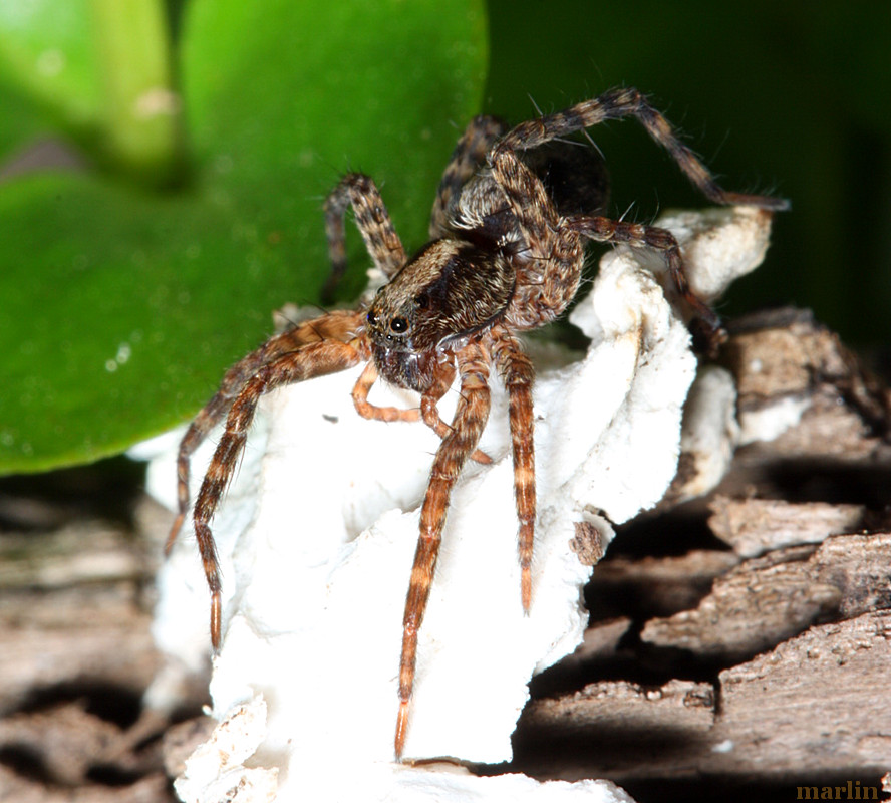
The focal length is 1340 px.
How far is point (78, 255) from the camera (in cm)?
4.2
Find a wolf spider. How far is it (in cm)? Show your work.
Location: (454, 319)
Edges: (213, 645), (644, 98)
Size in pixels = √((644 - 213)² + (645 - 98)²) = 696 px
Real size ≈ 2.2 cm
Depth = focal length × real size / size in pixels = 1340 × 2.2 / 696 = 4.2 cm
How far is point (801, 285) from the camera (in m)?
0.055
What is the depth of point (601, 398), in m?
0.035
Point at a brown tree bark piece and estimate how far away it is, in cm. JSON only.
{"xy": [779, 522], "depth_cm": 3.7}
